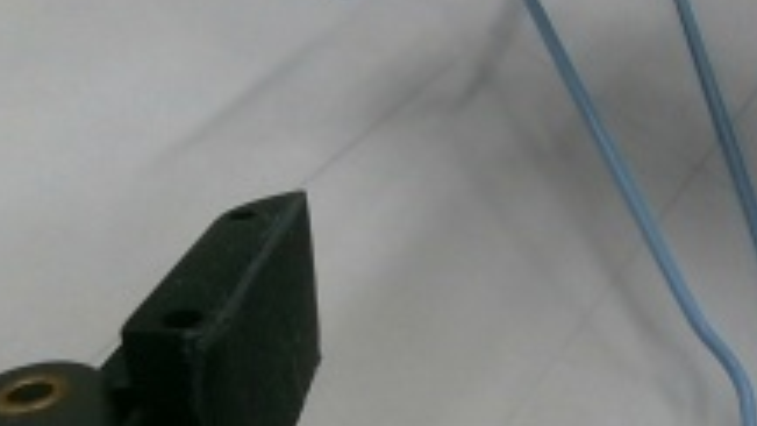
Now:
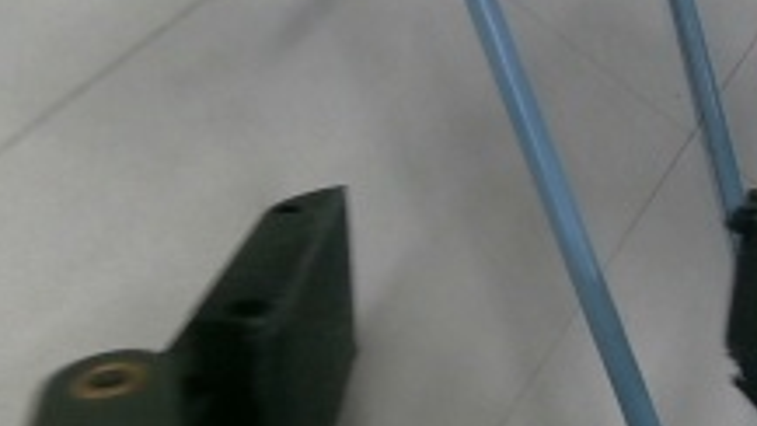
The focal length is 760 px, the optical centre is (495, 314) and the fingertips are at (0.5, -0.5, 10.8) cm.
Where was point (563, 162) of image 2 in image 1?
[621, 167]
